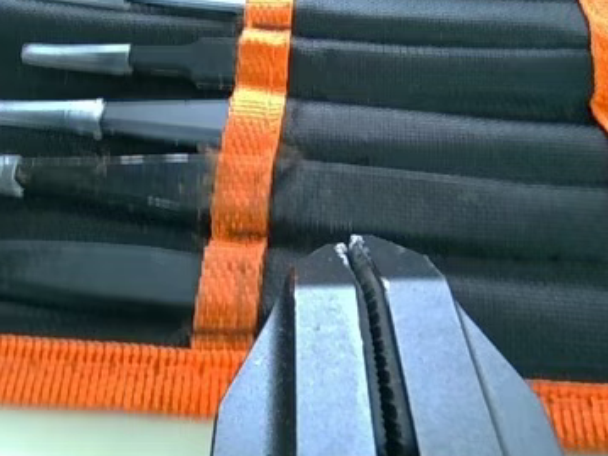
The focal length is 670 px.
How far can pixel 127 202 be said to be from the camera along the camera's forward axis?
11.5 cm

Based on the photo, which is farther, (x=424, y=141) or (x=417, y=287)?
(x=424, y=141)

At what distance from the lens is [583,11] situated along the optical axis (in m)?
0.14

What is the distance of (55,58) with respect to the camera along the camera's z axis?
0.14 metres

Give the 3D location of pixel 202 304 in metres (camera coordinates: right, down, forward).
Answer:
(-0.016, 0.012, 0.105)

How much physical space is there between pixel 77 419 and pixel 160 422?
0.01 m

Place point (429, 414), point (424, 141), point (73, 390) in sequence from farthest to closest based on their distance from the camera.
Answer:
point (424, 141)
point (73, 390)
point (429, 414)

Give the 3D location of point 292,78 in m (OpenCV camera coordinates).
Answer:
(-0.002, -0.029, 0.130)

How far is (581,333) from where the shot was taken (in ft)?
0.34

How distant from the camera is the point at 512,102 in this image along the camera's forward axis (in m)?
0.13

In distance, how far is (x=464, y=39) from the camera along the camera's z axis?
13.5cm

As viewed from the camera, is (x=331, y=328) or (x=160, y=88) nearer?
(x=331, y=328)

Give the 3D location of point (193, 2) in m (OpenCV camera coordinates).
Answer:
(-0.024, -0.049, 0.142)

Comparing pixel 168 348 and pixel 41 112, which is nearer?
pixel 168 348

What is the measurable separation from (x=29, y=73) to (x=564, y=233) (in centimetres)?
10.9

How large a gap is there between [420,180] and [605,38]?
0.05m

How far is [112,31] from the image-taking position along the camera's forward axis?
140mm

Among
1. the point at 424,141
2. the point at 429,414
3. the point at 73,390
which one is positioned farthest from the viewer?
the point at 424,141

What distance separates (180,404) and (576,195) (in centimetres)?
7.6

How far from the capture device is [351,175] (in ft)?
0.39

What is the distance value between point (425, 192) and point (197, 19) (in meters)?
0.06

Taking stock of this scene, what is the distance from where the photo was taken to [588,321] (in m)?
0.10

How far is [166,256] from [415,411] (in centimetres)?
5.9
